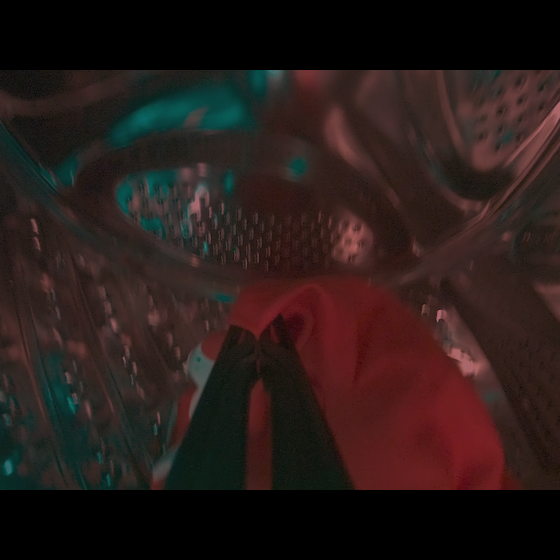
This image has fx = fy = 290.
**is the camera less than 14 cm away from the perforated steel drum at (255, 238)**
no

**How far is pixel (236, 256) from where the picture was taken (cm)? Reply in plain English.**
It's about 33.4 cm away.

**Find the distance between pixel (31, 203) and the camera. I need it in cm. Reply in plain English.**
Close to 23.9 cm.

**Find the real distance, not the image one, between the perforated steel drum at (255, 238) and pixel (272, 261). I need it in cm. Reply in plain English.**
Close to 3.6 cm.

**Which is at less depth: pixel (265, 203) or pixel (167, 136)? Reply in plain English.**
That's pixel (167, 136).

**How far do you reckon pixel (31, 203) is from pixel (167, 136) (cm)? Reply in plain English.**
Best guess: 13.8 cm.

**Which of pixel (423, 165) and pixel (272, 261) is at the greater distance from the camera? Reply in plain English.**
Probably pixel (272, 261).

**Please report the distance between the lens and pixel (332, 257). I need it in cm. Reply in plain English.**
32.9 cm from the camera.

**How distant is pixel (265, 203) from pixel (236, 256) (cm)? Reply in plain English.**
Somewhere around 7.8 cm.

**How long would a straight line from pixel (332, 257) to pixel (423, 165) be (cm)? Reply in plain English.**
Roughly 12.6 cm in a straight line.

